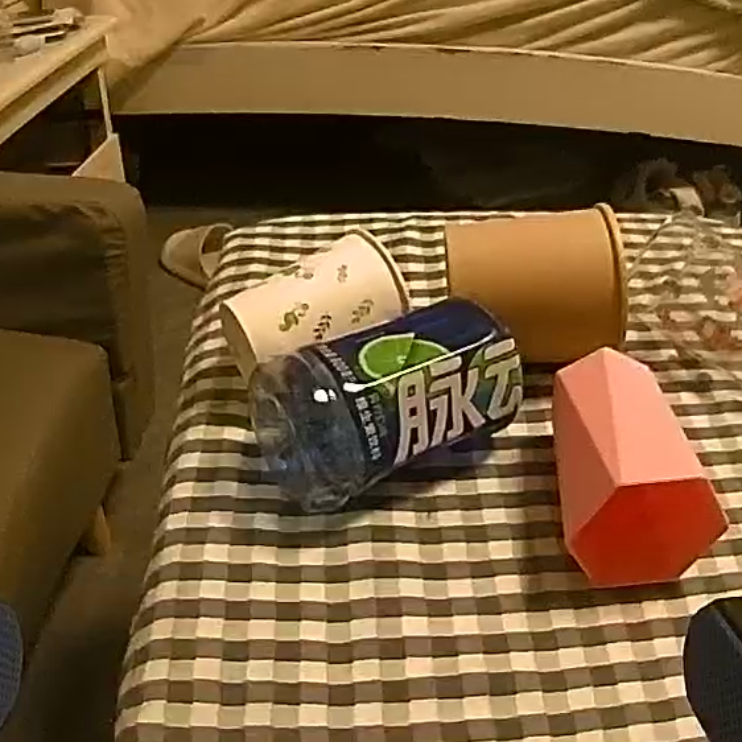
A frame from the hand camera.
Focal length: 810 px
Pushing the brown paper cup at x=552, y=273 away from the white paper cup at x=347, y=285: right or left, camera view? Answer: right
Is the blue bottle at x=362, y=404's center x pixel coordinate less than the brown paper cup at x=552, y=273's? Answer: yes
